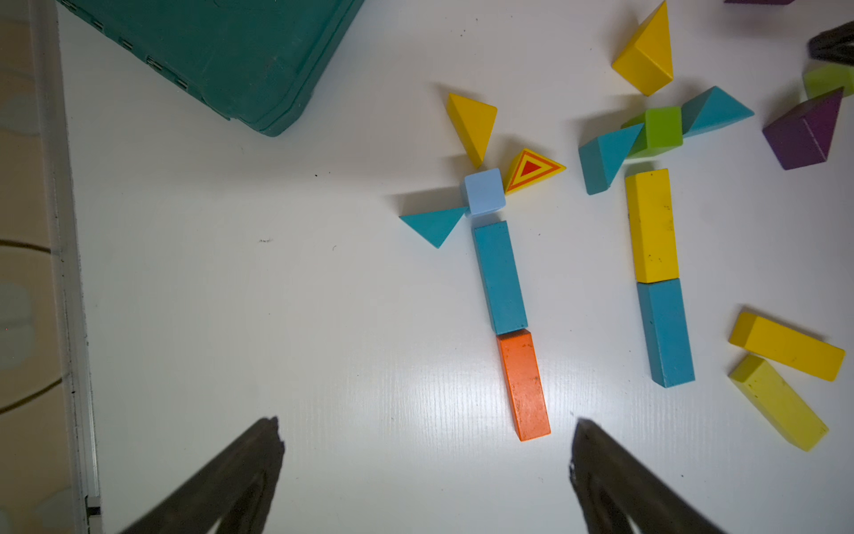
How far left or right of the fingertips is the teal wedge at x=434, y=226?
Right 0.6 cm
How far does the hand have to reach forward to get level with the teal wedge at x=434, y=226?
16.8 cm
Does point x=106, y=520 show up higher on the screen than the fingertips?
No
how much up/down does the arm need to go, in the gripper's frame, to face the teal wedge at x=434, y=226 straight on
Up 0.6 cm
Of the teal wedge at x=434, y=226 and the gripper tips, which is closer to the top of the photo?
The teal wedge at x=434, y=226
